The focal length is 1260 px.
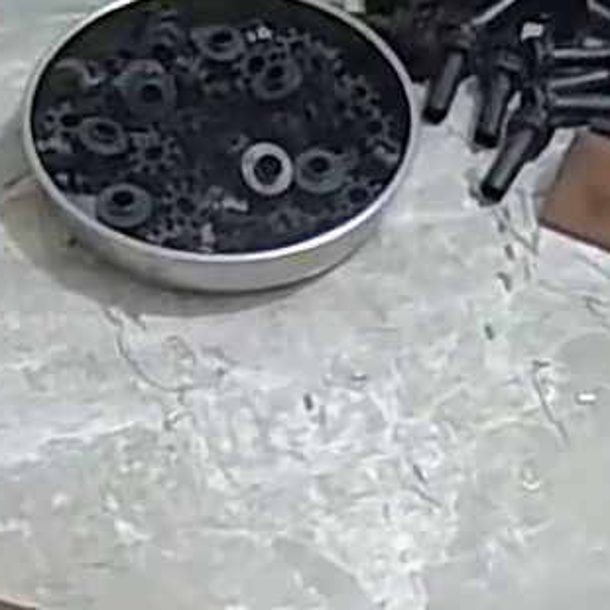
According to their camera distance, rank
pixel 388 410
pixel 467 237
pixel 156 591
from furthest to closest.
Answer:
pixel 467 237, pixel 388 410, pixel 156 591

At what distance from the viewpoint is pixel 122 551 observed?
0.378m

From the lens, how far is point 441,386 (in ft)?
1.377

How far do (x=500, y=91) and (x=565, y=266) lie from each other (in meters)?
0.082

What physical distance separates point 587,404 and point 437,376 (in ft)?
0.163

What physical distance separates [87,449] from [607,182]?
0.207 m

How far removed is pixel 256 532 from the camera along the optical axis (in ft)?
1.265

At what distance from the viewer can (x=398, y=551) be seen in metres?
0.383

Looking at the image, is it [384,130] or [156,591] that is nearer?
[156,591]

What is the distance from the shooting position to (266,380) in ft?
1.371

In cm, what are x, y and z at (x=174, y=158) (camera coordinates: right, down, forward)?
(-4.7, -5.3, 45.2)

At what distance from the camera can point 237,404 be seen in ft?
1.352

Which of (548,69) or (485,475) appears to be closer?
(485,475)

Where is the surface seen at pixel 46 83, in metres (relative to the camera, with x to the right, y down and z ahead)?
(-0.097, -0.083, 0.470)

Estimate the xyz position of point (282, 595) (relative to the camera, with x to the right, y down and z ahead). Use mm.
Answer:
(-7, 84, 373)

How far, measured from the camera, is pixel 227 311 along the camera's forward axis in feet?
1.424

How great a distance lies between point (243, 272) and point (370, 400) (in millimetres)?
67

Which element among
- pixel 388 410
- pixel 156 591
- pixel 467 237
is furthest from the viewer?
pixel 467 237

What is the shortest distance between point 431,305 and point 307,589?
11.4cm

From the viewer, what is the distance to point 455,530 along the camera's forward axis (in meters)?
0.389

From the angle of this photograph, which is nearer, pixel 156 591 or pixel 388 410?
pixel 156 591

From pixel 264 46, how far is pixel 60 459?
0.607ft

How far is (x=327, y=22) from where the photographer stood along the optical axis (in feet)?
1.652
